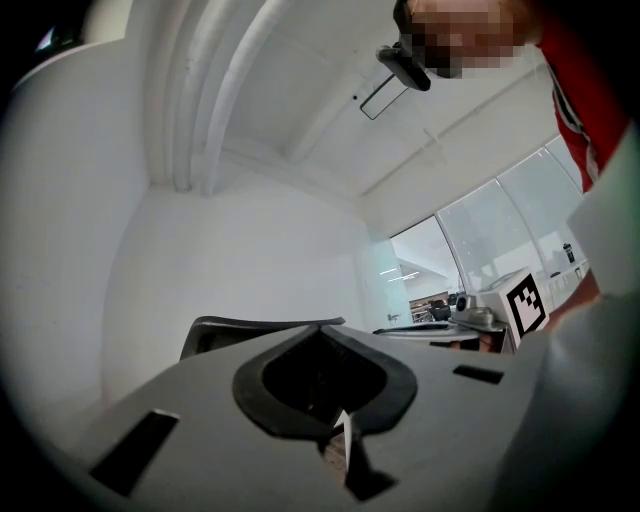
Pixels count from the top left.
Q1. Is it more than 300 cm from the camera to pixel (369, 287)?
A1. Nope.

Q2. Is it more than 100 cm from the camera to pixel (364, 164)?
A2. Yep.

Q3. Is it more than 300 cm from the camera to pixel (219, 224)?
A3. Nope.

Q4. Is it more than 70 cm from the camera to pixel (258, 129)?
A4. Yep.

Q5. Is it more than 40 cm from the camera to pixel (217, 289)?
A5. Yep.

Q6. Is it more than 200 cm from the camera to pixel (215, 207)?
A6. Nope.

